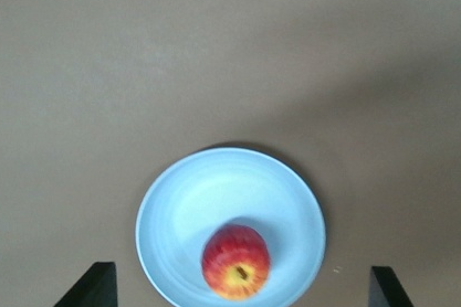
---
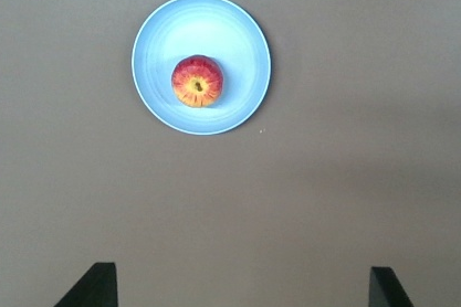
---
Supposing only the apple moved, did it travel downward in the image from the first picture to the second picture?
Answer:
No
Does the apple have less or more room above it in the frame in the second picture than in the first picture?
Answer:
Less
